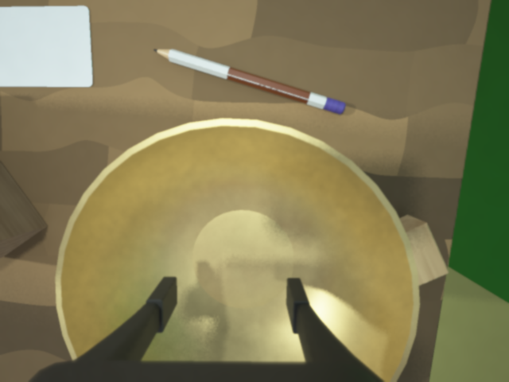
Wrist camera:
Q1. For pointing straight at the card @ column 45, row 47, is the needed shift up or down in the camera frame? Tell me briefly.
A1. The gripper should go up.

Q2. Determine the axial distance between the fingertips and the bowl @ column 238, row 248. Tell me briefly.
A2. Close to 0.05 m.

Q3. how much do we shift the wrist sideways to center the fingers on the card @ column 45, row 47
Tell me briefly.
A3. Roughly 0.14 m to the left.

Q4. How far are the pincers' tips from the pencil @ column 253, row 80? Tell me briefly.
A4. Distance is 0.13 m.

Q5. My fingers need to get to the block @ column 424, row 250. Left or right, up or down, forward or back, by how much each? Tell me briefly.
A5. The fingertips need to go 0.12 m to the right, 0.02 m up and 0.02 m forward.

